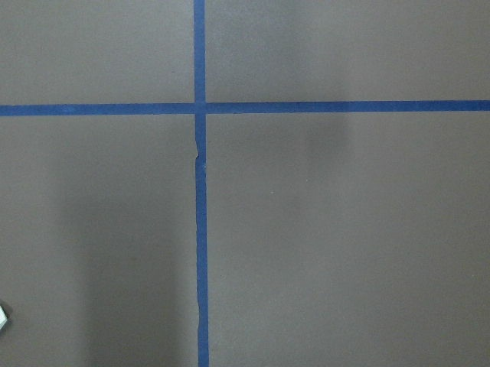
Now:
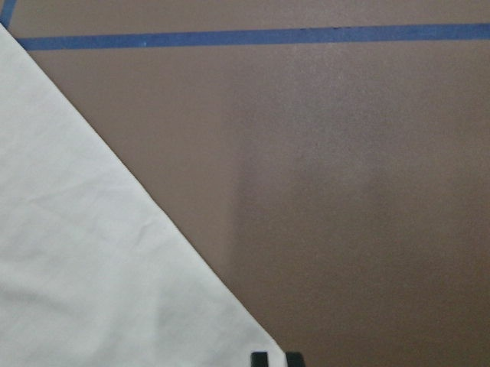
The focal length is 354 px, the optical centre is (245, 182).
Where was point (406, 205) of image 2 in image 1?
[56, 216]
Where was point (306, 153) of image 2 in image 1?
[1, 189]
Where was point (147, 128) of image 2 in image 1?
out of view
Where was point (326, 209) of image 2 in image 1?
[14, 221]
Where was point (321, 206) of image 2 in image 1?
[11, 220]
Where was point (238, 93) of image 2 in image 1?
out of view
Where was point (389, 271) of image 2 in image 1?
[48, 251]
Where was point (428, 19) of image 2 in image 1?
[68, 99]
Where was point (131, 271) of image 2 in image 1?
out of view
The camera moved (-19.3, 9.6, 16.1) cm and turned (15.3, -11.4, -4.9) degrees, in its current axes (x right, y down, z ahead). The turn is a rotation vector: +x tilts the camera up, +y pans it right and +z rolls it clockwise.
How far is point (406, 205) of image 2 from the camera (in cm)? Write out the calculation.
In image 1: (56, 216)
Lens distortion: small
Without the rotation = (56, 216) rotated by (-15.3, 11.4, 4.9) degrees = (125, 296)
Shift in x = 125 - 406 = -281 px
Pixels from centre = 125 - 245 = -120 px
Depth = (focal length * move right - pixels from centre * move ahead) / shift = (354 * (-19.3) - (-120) * 16.1) / (-281) = (-6832.2 - (-1932)) / (-281) = -4900.2 / (-281) = 17.4 cm
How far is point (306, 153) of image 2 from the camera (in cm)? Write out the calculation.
In image 1: (1, 189)
Lens distortion: small
Without the rotation = (1, 189) rotated by (-15.3, 11.4, 4.9) degrees = (84, 264)
Shift in x = 84 - 306 = -222 px
Pixels from centre = 84 - 245 = -161 px
Depth = (focal length * move right - pixels from centre * move ahead) / shift = (354 * (-19.3) - (-161) * 16.1) / (-222) = (-6832.2 - (-2592.1)) / (-222) = -4240.1 / (-222) = 19.1 cm
